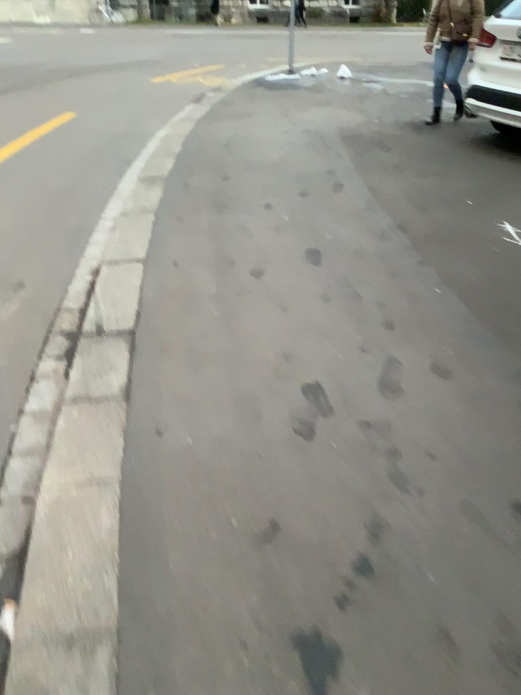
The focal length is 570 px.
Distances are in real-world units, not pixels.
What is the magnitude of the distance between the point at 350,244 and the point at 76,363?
1817 mm

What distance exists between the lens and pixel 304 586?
4.73 ft

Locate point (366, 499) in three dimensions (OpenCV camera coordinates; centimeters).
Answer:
(32, 47, 169)

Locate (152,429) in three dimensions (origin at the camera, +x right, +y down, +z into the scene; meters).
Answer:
(-0.38, 0.31, 2.02)

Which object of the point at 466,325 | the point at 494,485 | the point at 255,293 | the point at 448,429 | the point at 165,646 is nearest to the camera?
the point at 165,646

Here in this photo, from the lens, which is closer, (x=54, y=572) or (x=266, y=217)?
(x=54, y=572)

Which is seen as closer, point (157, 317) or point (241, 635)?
point (241, 635)

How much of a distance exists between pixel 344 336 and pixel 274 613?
1.38 meters

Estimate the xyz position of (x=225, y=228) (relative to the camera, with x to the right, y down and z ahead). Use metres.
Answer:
(-0.22, -0.74, 3.76)

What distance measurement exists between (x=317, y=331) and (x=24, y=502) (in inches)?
54.2

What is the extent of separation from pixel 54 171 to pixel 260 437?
3.97 meters

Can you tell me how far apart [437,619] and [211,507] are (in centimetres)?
66

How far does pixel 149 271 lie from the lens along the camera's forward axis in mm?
3221

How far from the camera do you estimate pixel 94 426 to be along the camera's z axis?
6.78 ft

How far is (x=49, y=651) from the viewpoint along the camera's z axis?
1.32m

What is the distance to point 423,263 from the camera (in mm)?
3236

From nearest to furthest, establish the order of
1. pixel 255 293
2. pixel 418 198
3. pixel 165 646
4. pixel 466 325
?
pixel 165 646 < pixel 466 325 < pixel 255 293 < pixel 418 198

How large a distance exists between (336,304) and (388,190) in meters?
2.01

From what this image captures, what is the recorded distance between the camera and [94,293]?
119 inches

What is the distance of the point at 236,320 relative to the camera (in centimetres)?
270

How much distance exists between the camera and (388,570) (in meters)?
1.48

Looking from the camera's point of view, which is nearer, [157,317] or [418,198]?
[157,317]

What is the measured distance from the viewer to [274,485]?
1.74 m
